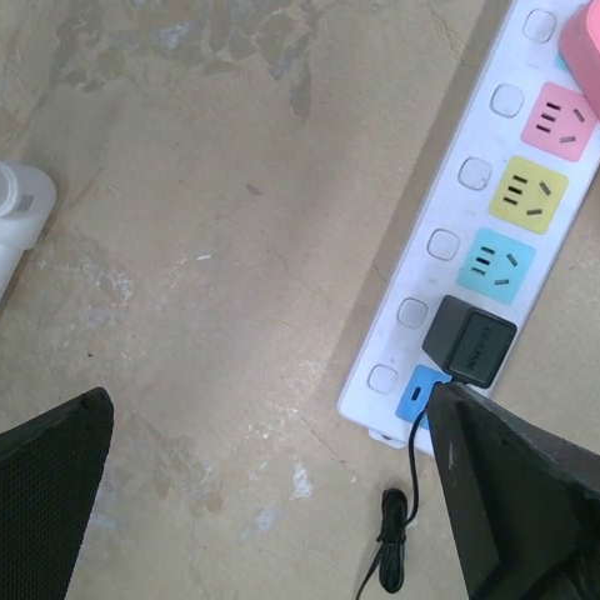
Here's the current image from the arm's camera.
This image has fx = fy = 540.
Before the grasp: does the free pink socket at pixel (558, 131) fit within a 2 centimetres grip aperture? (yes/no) No
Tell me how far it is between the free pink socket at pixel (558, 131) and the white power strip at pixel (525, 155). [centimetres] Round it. 2 centimetres
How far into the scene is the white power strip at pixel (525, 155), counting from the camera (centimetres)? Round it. 29 centimetres
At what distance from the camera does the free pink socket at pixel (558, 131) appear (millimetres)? 287 millimetres
